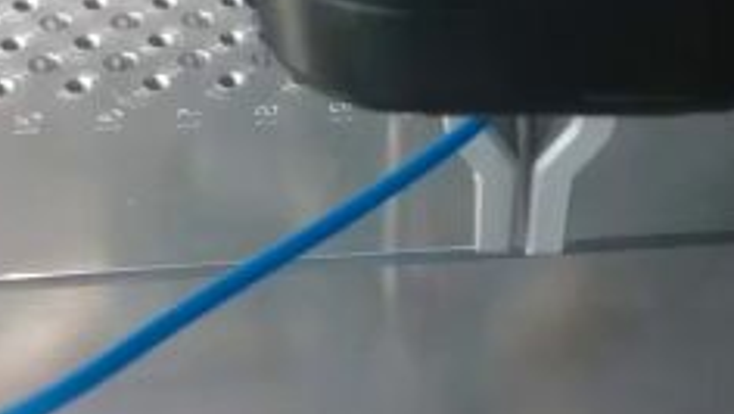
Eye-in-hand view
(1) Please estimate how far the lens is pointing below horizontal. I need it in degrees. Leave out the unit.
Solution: 45
